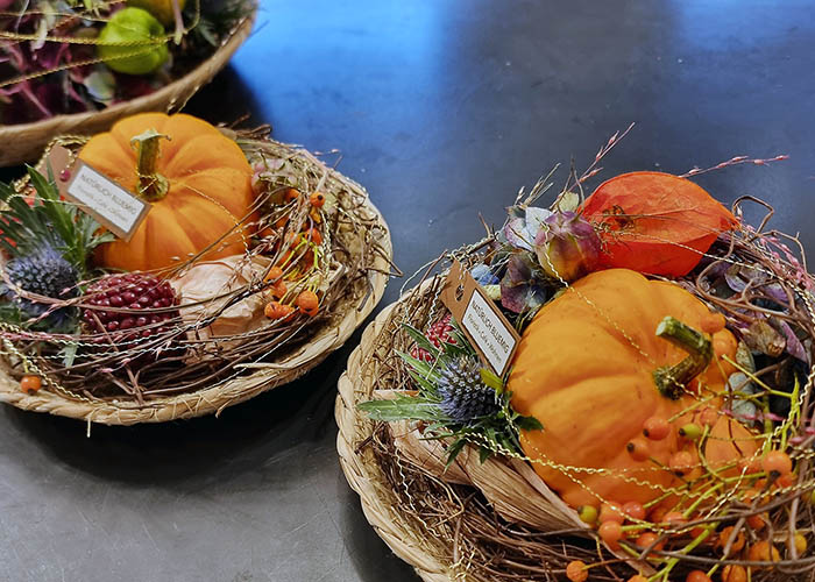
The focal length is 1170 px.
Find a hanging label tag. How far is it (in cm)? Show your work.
Position in the image: (480, 319)
Opposite edges: (449, 269), (508, 368)
Span in the image = √((508 − 449)² + (368 − 269)²) = 115 px
Actual span ≈ 5.1 cm
Distance from the camera = focal length × actual span / span in the image = 1170 × 5.1 / 115 = 51.9 cm
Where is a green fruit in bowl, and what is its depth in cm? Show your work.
Position in the image: (133, 42)
Opposite edges: (99, 33), (169, 52)
Span in the image = √((169 − 99)² + (52 − 33)²) = 73 px
Actual span ≈ 5.0 cm
Distance from the camera = focal length × actual span / span in the image = 1170 × 5.0 / 73 = 80.1 cm
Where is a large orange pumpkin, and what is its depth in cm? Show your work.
Position in the image: (615, 388)
Opposite edges: (610, 499), (622, 269)
Span in the image = √((622 − 610)² + (499 − 269)²) = 230 px
Actual span ≈ 9.8 cm
Distance from the camera = focal length × actual span / span in the image = 1170 × 9.8 / 230 = 49.9 cm
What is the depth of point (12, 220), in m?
0.635
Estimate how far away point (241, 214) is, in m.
0.663
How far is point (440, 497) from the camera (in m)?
0.544
